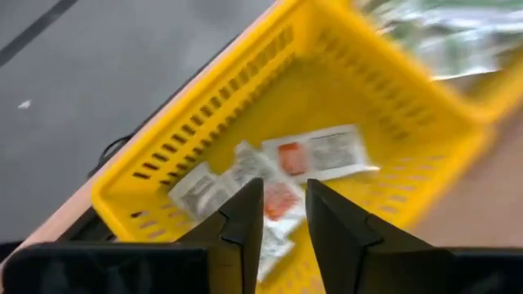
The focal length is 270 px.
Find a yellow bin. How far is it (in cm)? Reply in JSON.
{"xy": [309, 74], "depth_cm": 17.6}
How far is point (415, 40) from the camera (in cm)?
13.8
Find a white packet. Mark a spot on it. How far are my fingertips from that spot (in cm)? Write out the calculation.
Where the fingertips would meet: pixel (287, 195), depth ≈ 11.0 cm
White packet: pixel (322, 154), depth ≈ 16.8 cm
Ahead = object depth - fingertip depth = 16.8 - 11.0 = 5.8 cm
Right of the fingertips ≈ 2.7 cm
Down from the fingertips ≈ -1.6 cm
Straight-line distance = √(ahead² + right² + down²) = √(5.8² + 2.7² + (-1.6)²) = 6.6 cm
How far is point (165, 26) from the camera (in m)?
1.178
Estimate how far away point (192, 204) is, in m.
0.163
